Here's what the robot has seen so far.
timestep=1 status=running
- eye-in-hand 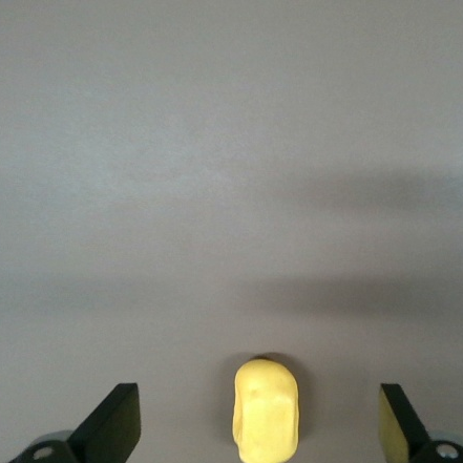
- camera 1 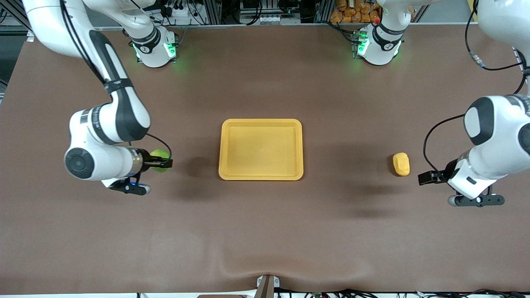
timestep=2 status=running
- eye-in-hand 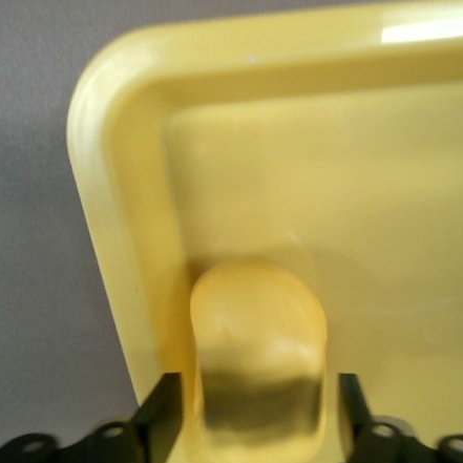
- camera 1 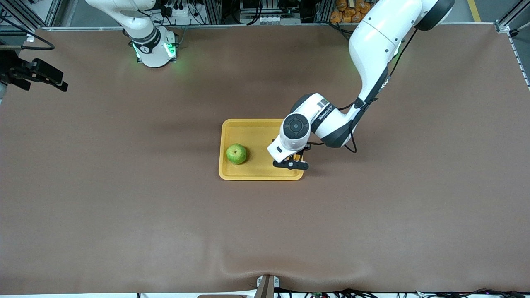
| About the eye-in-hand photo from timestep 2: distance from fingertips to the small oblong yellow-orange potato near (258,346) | 35 mm |
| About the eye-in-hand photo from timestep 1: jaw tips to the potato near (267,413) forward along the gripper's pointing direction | 142 mm |
